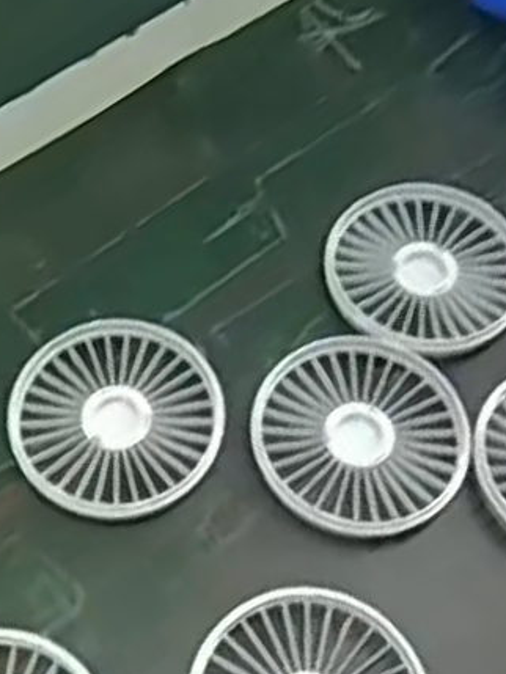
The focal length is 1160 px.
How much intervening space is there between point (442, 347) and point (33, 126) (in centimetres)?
23.3

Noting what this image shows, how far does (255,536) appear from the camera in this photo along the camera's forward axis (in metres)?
0.48

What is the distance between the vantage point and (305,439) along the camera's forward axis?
487 mm

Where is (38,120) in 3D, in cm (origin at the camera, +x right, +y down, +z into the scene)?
(-10.9, -11.0, 58.1)

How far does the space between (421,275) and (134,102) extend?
6.65 inches

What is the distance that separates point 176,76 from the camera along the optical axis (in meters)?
0.59

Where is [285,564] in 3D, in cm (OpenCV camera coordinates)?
(1.3, 9.2, 47.2)

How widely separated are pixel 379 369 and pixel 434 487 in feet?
0.20

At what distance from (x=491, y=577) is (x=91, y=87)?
30.5 centimetres

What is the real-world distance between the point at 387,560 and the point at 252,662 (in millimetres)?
76

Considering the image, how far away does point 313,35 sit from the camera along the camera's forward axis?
61.0 centimetres

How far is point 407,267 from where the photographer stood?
21.02 inches

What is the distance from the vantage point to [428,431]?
1.639 ft

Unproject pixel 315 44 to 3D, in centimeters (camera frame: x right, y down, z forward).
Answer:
(3.2, -15.2, 60.7)

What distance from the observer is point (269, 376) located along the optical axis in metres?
0.50

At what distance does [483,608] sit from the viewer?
0.48 m

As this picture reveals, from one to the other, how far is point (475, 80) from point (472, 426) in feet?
0.67

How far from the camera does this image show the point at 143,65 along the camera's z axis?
58.5 centimetres
